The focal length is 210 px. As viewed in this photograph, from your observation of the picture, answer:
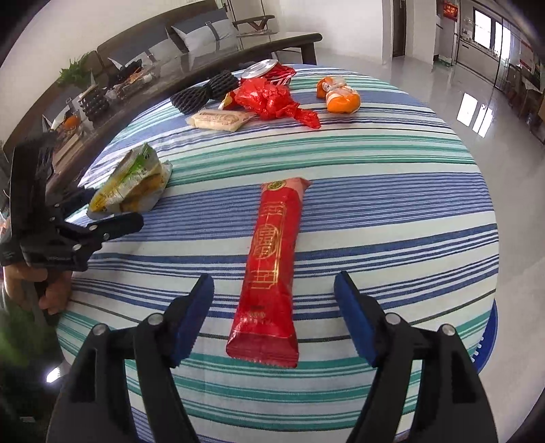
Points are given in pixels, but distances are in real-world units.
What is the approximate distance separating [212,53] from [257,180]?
73.0cm

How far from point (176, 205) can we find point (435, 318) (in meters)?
0.240

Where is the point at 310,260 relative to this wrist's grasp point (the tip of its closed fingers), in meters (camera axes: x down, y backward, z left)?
(-0.013, -0.011, -0.025)

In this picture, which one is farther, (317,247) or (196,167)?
(196,167)

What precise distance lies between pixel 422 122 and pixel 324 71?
244 millimetres

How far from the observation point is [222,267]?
148 mm

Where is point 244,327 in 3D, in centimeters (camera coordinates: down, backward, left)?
(5.3, -9.9, 1.5)

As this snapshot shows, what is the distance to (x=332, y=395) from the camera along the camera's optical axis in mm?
89

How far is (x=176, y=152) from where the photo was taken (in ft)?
0.808

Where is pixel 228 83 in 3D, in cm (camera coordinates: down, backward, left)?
(-24.0, -28.9, 7.5)

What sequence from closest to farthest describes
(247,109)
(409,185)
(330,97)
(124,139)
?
(409,185) < (330,97) < (247,109) < (124,139)

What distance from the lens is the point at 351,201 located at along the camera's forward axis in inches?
6.33

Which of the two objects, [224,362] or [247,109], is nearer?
[224,362]

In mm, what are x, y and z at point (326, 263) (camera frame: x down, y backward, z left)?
(26, -137, -36)

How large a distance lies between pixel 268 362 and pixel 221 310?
0.163 feet

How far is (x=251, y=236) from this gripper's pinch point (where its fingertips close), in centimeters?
4.4

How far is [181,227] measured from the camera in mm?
175

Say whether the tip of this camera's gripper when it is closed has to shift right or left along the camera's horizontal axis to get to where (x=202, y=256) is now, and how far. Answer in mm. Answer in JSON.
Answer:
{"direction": "left", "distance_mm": 56}

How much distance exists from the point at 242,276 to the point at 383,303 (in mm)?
97

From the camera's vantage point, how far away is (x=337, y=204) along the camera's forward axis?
0.161 meters

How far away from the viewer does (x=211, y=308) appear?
132 mm

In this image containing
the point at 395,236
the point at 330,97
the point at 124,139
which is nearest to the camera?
the point at 395,236

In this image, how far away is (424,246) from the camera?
0.423ft

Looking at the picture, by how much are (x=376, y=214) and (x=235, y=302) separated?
0.124 meters

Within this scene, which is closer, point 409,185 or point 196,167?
point 409,185

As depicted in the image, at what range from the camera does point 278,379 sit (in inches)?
3.96

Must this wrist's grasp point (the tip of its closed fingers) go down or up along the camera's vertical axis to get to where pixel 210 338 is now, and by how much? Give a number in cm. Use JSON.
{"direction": "down", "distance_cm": 3.8}
